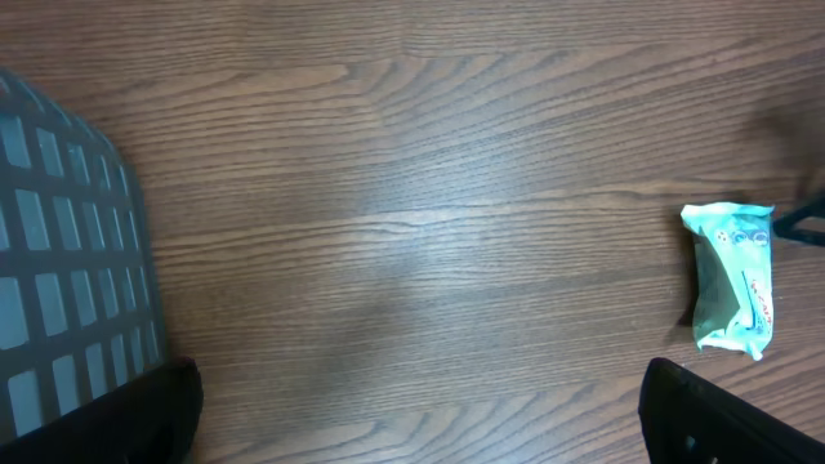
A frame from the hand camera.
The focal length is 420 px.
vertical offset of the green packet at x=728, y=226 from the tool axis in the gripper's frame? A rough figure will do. 7 centimetres down.
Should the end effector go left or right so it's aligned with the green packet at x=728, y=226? Right.
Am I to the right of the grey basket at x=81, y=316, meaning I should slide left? Yes.
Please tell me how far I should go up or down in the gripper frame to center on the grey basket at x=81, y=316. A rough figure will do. 5 centimetres down.
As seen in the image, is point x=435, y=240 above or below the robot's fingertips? Above.
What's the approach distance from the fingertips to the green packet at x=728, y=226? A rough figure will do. Approx. 24 centimetres.
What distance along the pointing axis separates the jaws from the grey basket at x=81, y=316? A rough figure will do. Approx. 9 centimetres.
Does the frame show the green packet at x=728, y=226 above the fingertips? Yes.
